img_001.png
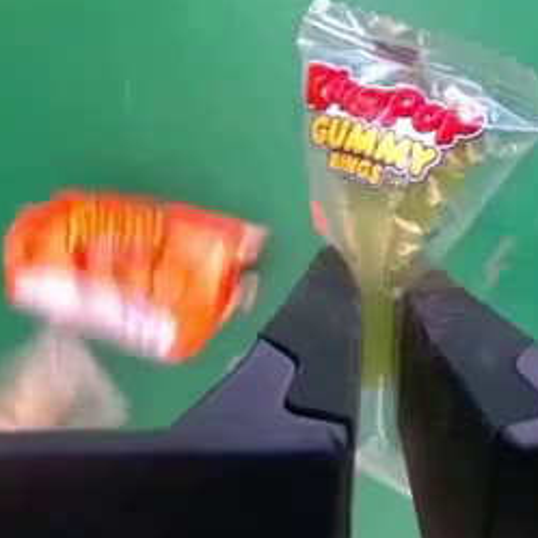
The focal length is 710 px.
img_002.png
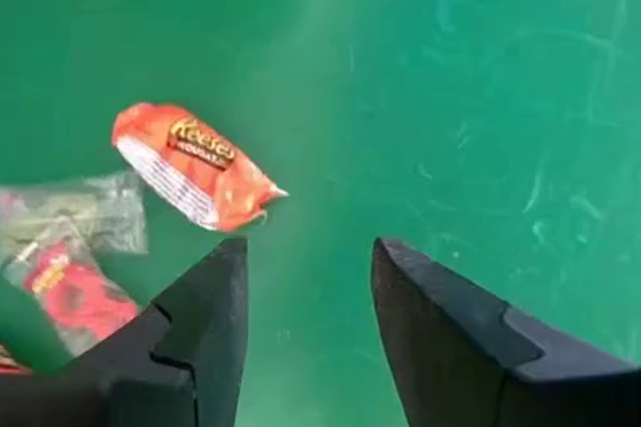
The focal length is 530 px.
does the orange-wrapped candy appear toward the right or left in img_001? left
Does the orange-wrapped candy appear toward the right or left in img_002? left
